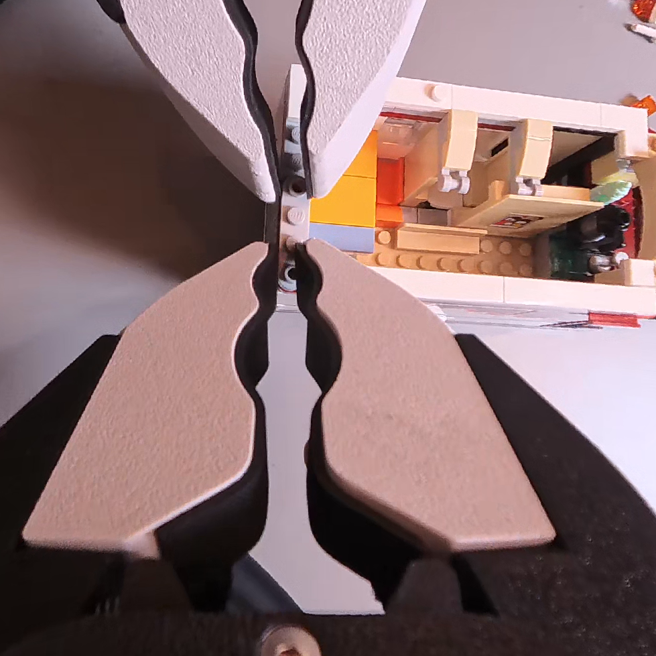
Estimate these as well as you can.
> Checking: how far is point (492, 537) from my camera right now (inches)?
3 inches
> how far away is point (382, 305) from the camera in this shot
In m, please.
0.10 metres
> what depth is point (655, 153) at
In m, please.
0.17 metres
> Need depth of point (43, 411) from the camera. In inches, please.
3 inches
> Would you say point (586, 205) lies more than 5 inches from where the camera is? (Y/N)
Y
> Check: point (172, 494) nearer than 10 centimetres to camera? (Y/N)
Y
